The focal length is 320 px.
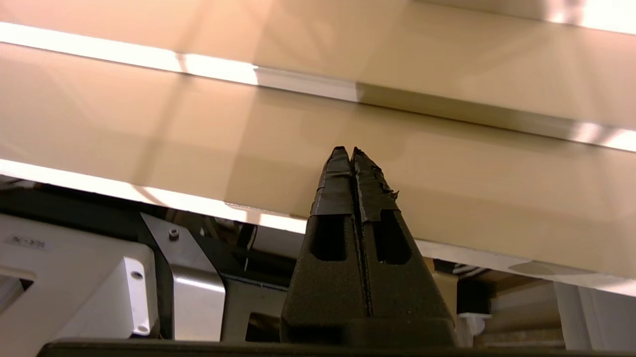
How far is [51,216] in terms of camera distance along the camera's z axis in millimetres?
296

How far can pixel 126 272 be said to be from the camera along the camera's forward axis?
29.9 cm

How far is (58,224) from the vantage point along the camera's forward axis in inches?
11.81

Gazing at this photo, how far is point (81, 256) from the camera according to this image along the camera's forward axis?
11.20 inches

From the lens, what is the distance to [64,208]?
303mm

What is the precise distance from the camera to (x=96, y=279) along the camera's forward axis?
0.907 ft

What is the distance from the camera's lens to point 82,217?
0.30 meters
